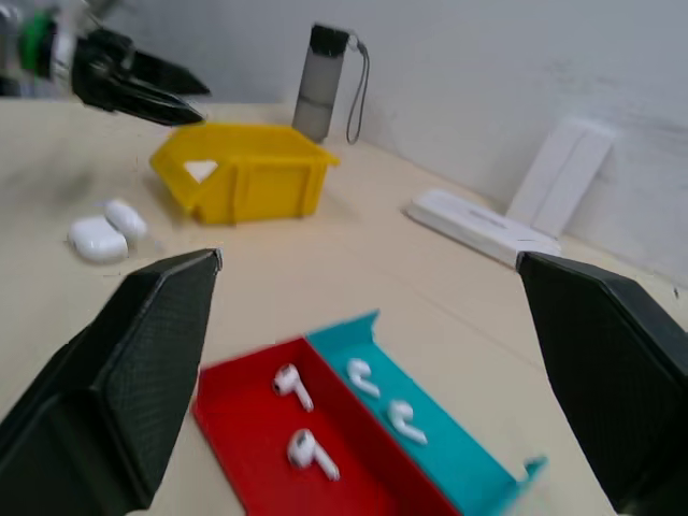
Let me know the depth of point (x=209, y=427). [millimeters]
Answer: 251
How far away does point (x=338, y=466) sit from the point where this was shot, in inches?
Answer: 9.8
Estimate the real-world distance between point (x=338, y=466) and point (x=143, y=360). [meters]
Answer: 0.217
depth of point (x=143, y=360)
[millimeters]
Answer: 64
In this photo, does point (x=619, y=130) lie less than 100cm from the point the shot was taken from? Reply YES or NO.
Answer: YES
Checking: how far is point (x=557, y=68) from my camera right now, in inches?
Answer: 28.6
